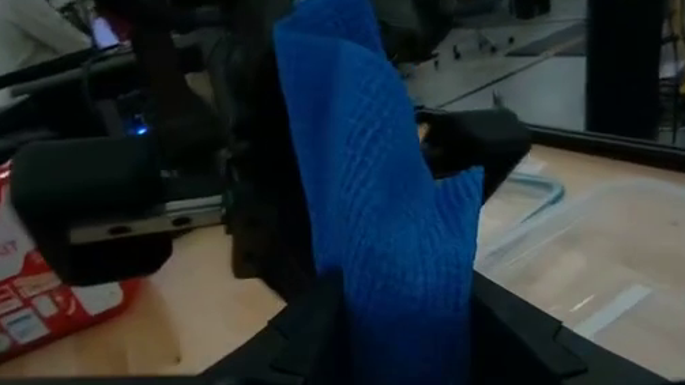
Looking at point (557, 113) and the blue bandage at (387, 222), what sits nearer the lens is the blue bandage at (387, 222).
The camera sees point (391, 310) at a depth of 8.3 cm.
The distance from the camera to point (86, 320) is 44.4 cm.
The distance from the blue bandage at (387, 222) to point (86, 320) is 46.0 cm.
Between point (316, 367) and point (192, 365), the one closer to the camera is point (316, 367).
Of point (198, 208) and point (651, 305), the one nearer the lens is point (198, 208).
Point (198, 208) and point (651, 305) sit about 30.1 cm from each other.
